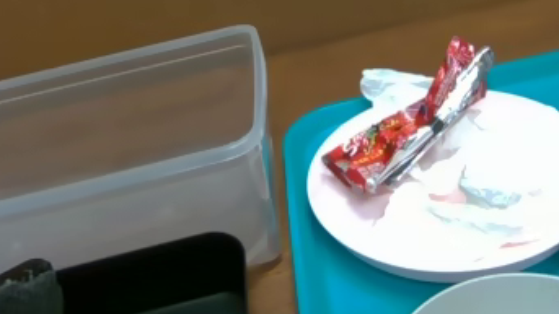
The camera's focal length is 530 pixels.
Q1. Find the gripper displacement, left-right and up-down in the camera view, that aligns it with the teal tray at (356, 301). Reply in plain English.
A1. Go 0.023m to the right and 0.159m down.

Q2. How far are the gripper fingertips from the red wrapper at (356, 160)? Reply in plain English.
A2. I estimate 0.262m.

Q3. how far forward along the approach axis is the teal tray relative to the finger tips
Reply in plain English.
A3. Around 0.147m to go.

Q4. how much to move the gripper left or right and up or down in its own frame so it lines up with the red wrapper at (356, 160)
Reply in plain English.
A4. Move 0.027m to the right and 0.119m down.

